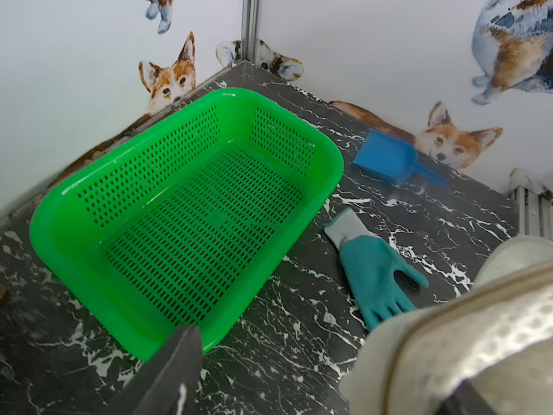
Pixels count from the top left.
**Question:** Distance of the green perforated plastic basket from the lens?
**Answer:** approx. 45.6cm

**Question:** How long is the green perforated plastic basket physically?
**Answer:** approx. 37.9cm

